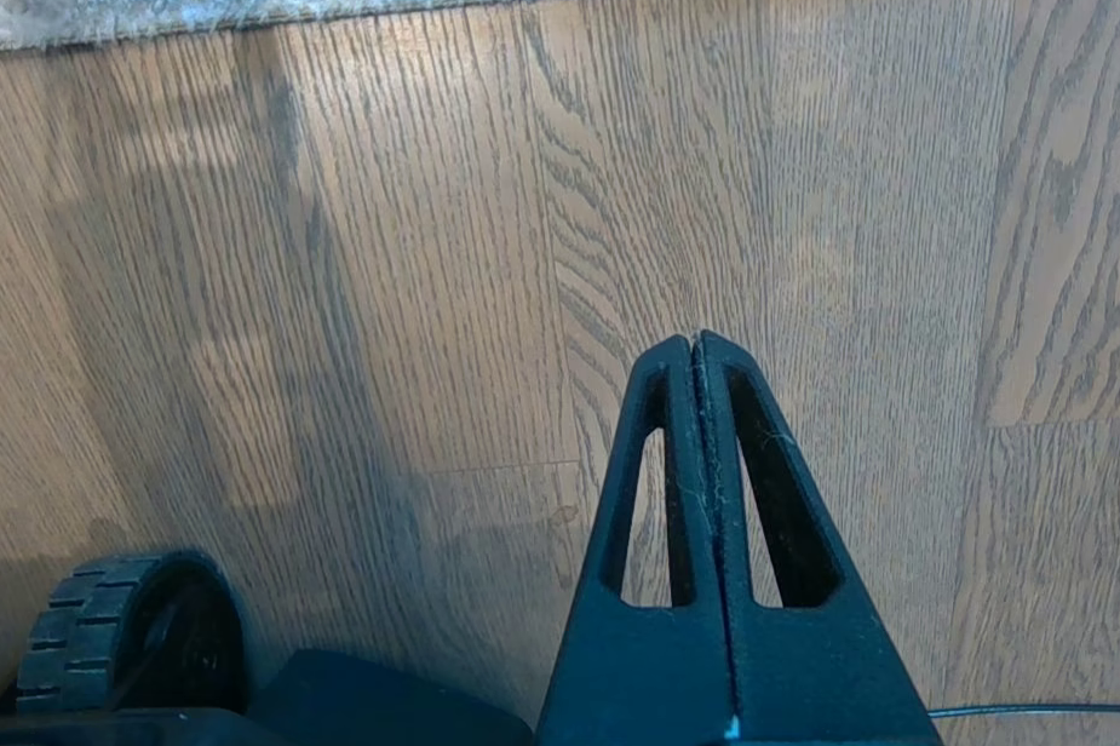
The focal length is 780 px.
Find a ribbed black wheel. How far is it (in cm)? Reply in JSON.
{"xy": [135, 638], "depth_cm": 44.0}
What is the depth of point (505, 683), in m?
0.576
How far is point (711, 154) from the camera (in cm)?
42.3
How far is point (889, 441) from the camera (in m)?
0.488
